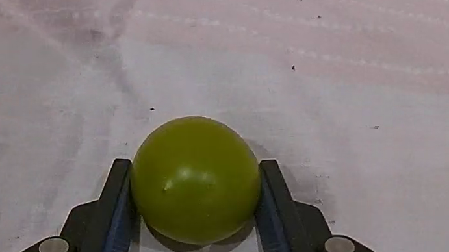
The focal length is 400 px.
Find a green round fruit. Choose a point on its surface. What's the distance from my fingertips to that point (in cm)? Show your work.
Where the fingertips would meet: pixel (199, 177), depth ≈ 12.9 cm
Green round fruit: pixel (194, 180), depth ≈ 10.0 cm
Forward = object depth - fingertip depth = 10.0 - 12.9 = -2.9 cm
Right of the fingertips ≈ -0.1 cm
Down from the fingertips ≈ -0.7 cm
Total distance = sqrt(forward^2 + right^2 + down^2) = sqrt((-2.9)^2 + (-0.1)^2 + (-0.7)^2) = 3.0 cm
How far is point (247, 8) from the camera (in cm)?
18.0
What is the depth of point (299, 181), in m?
0.127
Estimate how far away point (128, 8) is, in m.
0.181
